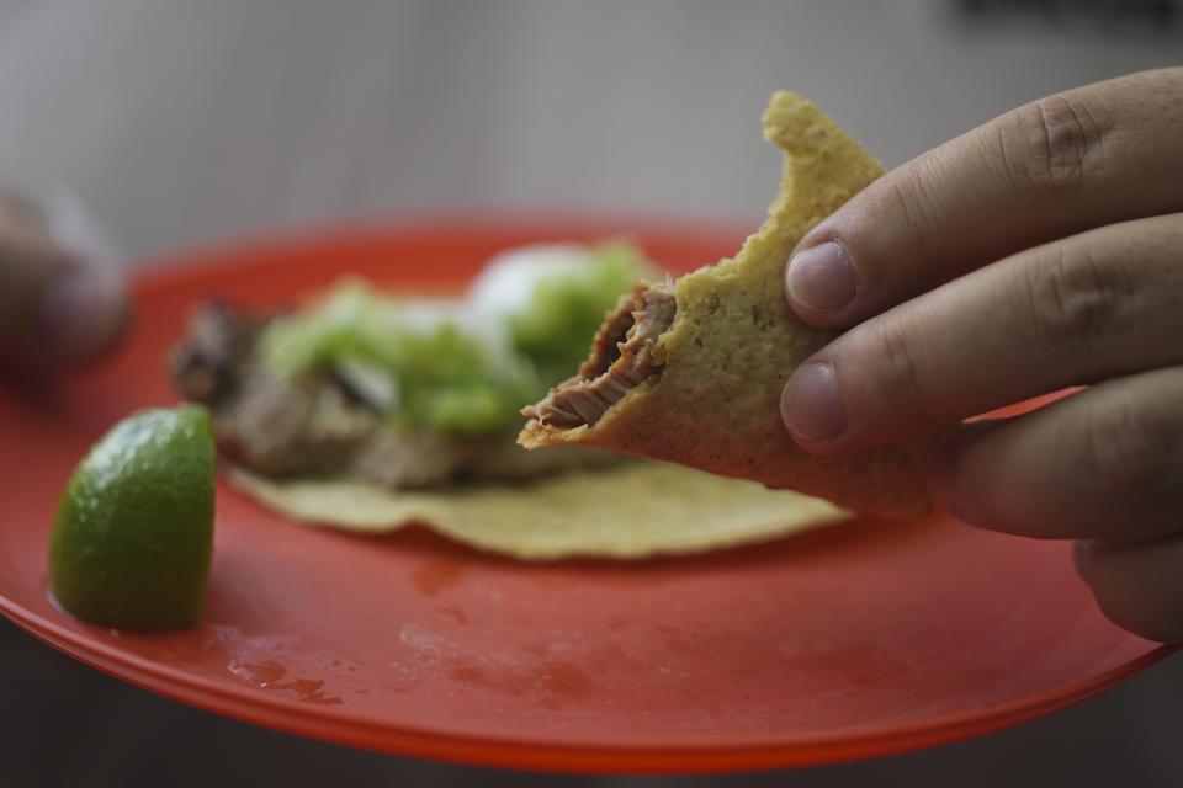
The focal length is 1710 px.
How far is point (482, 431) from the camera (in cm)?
40.3
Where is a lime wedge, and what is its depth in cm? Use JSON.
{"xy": [138, 523], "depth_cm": 31.5}
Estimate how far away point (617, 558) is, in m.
0.364
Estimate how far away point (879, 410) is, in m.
0.291
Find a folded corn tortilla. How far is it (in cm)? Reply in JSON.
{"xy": [733, 351], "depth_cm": 29.9}
